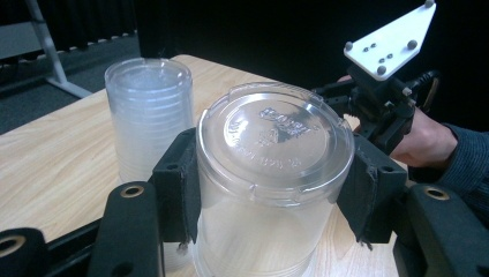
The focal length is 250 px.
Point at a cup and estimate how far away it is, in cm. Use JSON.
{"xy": [276, 147], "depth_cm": 8.7}
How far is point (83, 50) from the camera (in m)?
2.021
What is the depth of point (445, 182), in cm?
27.8
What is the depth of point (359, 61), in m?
0.215
